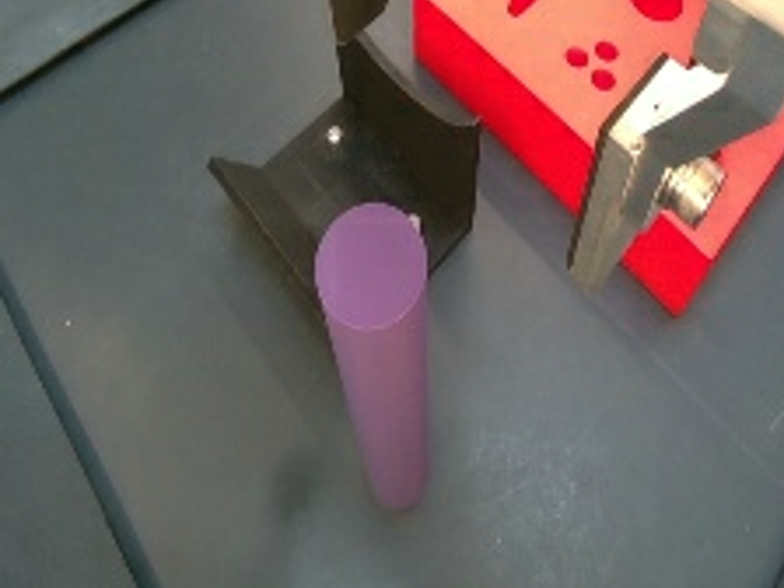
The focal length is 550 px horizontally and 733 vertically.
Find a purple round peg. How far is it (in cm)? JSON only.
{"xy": [372, 260], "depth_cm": 15.9}
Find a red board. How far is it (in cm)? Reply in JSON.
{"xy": [547, 19], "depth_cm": 35.5}
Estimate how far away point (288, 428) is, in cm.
28.8
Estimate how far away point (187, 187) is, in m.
0.355
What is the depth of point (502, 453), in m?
0.283
